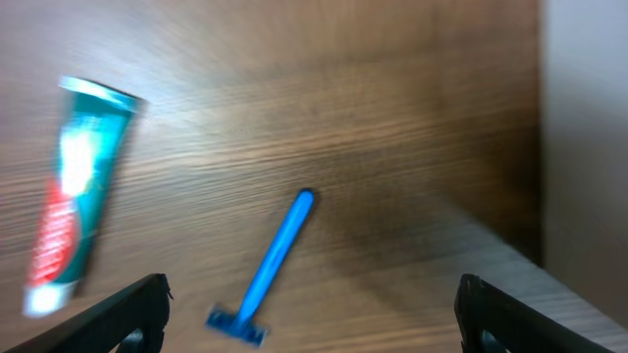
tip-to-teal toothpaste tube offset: left: 4.5 inches / up: 1.2 inches / forward: 4.0 inches
